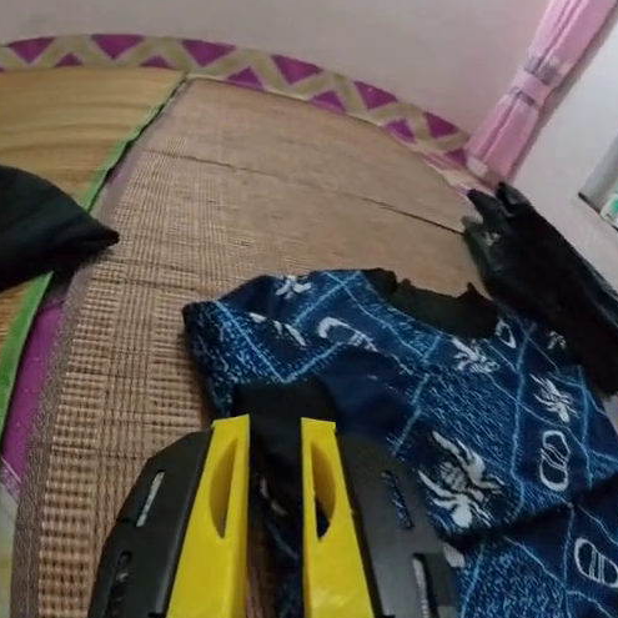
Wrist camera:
### What's the camera depth reading for the surface at column 236, row 271? (Unit: millimetres)
338

### What's the camera depth reading for the surface at column 485, row 162? (Unit: millimetres)
1584

### What's the camera depth reading for the surface at column 302, row 310? (Unit: millimetres)
305

### What's the camera depth reading for the surface at column 536, row 564? (Unit: millimetres)
197

